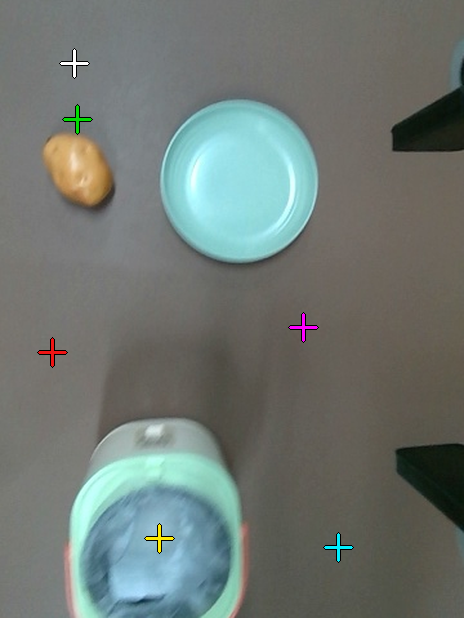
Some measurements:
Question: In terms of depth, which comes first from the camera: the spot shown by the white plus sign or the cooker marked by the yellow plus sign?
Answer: The cooker marked by the yellow plus sign

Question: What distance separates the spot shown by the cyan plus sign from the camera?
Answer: 70.0 centimetres

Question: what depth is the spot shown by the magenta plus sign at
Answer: 66.2 centimetres

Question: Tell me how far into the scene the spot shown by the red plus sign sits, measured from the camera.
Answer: 61.8 centimetres

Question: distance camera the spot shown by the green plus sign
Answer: 59.3 centimetres

